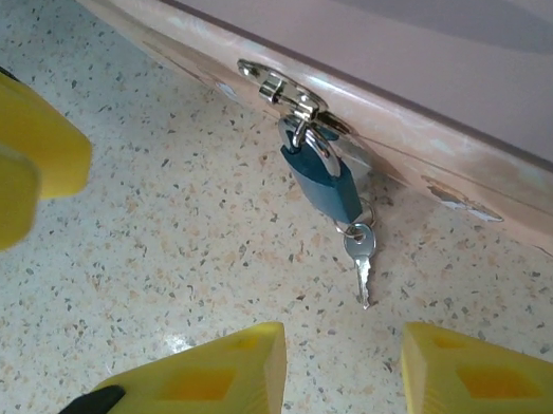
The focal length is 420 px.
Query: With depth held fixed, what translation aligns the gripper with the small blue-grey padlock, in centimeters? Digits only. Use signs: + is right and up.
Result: [-0.5, +2.1]
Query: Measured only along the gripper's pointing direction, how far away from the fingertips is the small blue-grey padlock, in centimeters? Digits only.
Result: 4.3
